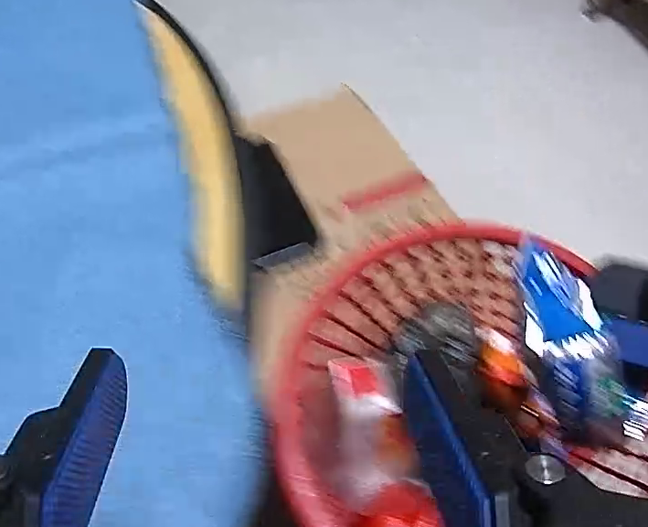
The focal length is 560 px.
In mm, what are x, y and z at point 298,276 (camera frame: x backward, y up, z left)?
(-497, -12, 23)

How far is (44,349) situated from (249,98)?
114.1cm

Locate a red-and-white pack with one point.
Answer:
[366, 413]

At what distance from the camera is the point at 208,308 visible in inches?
11.05

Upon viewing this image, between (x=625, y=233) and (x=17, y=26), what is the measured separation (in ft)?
3.97

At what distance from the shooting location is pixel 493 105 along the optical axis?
1347mm

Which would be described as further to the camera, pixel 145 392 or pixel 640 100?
pixel 640 100

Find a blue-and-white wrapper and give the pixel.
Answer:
(573,348)

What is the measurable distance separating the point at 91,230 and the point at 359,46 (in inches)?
51.33

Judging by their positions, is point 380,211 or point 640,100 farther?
point 640,100

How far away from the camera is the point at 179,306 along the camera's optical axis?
0.28m

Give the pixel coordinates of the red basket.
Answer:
(307, 486)

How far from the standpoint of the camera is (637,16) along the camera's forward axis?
5.364 feet

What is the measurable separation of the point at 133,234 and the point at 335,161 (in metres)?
0.31

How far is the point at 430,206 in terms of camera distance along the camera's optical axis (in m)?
0.56

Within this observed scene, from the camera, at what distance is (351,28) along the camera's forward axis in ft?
4.89

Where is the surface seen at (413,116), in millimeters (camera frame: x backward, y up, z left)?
(-1306, 348, -220)

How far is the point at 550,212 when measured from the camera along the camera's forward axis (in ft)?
3.81

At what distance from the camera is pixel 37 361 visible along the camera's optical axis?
25.7 centimetres

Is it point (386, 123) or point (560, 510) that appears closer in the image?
point (560, 510)
